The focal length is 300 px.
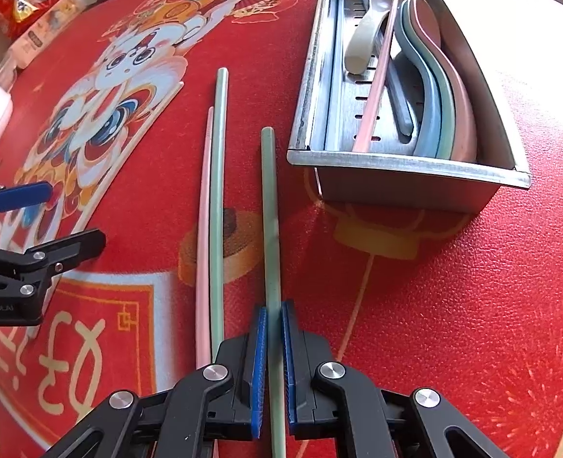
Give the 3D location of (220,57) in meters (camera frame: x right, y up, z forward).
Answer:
(-0.050, 0.144, 0.217)

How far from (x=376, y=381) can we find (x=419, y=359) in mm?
20

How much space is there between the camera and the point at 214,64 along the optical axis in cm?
21.4

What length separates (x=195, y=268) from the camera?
0.475 feet

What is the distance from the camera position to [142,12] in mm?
336

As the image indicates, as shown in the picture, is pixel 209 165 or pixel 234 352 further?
pixel 209 165

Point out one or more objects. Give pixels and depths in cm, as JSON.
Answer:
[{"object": "red printed table", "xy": [521, 285], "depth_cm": 10.5}, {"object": "steel utensil tray", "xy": [400, 164], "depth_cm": 9.8}]

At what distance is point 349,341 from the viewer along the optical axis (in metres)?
0.12

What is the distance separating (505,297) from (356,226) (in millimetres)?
80

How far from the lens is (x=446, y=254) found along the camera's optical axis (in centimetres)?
12.1

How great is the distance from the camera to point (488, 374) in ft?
0.31

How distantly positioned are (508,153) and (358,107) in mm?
93

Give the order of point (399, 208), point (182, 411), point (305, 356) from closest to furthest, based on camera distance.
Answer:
1. point (182, 411)
2. point (305, 356)
3. point (399, 208)

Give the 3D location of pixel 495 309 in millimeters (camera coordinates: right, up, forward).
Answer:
(96, -34, 105)

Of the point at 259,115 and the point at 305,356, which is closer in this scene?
the point at 305,356

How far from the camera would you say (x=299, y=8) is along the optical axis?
229 millimetres

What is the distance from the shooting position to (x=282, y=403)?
110 millimetres

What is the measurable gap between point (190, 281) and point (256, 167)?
70 millimetres
